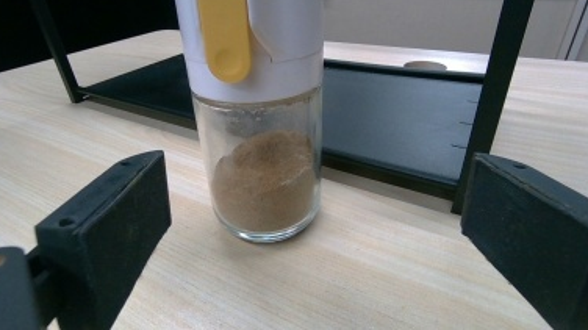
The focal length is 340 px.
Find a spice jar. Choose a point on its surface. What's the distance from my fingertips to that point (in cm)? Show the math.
Where the fingertips would meet: pixel (309, 162), depth ≈ 11.2 cm
Spice jar: pixel (249, 2), depth ≈ 13.2 cm
Forward = object depth - fingertip depth = 13.2 - 11.2 = 2.0 cm
Right of the fingertips ≈ -2.2 cm
Down from the fingertips ≈ -6.1 cm
Distance = √(forward² + right² + down²) = √(2.0² + (-2.2)² + (-6.1)²) = 6.8 cm
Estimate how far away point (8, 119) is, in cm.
38.8
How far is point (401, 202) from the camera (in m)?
0.230
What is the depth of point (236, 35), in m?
0.133
